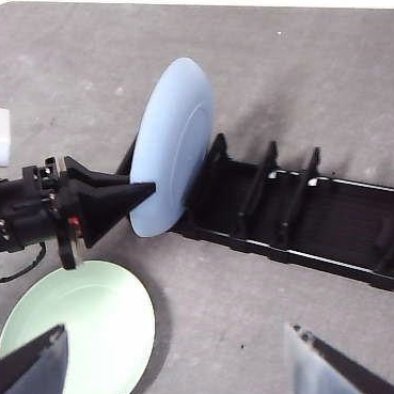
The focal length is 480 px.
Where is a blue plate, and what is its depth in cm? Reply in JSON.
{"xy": [172, 139], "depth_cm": 47.2}
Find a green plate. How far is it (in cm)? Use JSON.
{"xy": [86, 342], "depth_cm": 57.6}
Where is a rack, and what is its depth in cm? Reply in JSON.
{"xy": [338, 230], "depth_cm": 54.5}
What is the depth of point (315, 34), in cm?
71.0
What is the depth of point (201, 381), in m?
0.517
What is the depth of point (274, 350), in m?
0.510
